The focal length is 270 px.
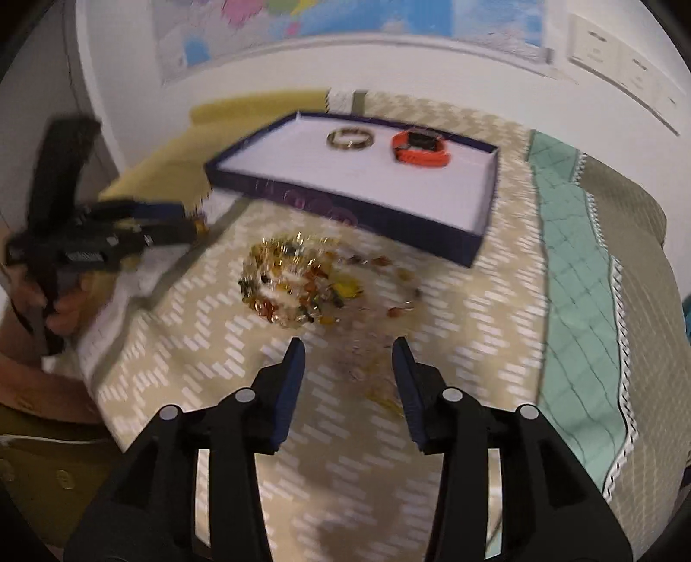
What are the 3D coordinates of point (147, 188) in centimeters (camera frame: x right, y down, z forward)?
(-31.0, -13.8, 30.7)

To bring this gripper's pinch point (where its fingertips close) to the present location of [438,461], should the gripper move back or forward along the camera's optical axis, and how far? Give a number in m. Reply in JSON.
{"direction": "back", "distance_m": 0.025}

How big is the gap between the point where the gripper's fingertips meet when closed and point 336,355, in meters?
0.021

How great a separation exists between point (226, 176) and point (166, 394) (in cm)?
21.8

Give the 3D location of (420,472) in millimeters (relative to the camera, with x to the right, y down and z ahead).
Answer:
(35, 95, 101)

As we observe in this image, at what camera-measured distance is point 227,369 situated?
0.143 meters

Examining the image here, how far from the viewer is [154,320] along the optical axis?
0.536 feet

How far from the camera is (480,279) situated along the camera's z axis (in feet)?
0.563

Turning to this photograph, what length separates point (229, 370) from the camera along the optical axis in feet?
0.468

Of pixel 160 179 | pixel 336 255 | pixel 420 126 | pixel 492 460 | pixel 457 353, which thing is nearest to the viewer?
pixel 492 460

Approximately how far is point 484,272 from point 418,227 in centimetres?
5.9

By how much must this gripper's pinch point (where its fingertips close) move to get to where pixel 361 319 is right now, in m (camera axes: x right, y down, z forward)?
(0.007, -0.011, 0.032)

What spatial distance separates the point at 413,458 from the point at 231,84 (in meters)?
0.701

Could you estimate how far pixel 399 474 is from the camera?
0.101 m

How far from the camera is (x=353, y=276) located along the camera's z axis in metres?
0.182

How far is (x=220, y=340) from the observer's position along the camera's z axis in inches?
6.13

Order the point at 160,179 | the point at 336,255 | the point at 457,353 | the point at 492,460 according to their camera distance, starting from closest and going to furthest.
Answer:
the point at 492,460 < the point at 457,353 < the point at 336,255 < the point at 160,179

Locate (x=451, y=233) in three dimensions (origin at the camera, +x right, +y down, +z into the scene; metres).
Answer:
(0.069, -0.030, 0.166)

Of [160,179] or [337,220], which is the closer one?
[337,220]

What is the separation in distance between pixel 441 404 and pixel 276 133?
383 millimetres

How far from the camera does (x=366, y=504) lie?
0.298 feet

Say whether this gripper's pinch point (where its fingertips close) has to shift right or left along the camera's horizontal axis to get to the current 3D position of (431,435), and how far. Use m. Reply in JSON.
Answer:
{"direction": "right", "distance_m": 0.022}

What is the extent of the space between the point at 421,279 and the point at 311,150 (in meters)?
0.227

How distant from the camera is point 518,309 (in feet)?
0.506

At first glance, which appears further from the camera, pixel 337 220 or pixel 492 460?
pixel 337 220

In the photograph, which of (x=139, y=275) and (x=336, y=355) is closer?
(x=336, y=355)

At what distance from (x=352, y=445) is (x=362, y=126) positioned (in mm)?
358
